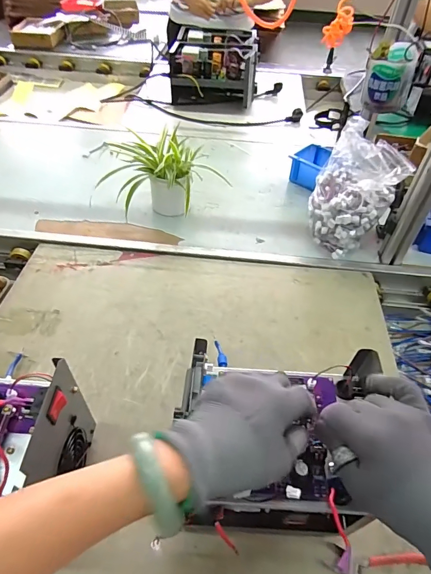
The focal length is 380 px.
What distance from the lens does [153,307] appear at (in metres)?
0.692

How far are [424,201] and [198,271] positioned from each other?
0.430 meters

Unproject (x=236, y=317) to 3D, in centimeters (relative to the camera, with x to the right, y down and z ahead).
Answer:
(3.8, 5.6, 68.6)

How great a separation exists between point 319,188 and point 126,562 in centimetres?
69.6

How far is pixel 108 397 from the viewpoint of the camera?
0.573 meters

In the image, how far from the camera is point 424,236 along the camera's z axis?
78.2cm

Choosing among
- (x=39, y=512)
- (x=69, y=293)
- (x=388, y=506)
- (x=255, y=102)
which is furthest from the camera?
(x=255, y=102)

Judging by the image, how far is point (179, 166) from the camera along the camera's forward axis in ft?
2.672

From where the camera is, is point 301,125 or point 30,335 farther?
point 301,125

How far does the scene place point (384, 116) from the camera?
1.263m

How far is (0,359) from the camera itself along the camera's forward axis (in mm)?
612

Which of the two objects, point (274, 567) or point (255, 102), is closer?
point (274, 567)

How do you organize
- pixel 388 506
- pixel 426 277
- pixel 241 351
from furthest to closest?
pixel 426 277, pixel 241 351, pixel 388 506

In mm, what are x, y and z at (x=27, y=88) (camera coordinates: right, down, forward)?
(-715, -754, 1435)

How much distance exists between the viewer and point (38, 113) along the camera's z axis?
134.8 cm

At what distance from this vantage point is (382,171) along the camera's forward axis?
28.55 inches

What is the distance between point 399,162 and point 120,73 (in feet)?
4.364

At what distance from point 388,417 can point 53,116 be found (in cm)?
145.8

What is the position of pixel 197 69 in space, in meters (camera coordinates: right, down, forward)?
(-0.059, -0.701, 1.220)

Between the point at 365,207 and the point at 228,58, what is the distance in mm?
849

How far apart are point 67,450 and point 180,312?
31.4cm

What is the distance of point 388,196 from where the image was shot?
2.452 feet

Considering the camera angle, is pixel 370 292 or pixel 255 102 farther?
pixel 255 102
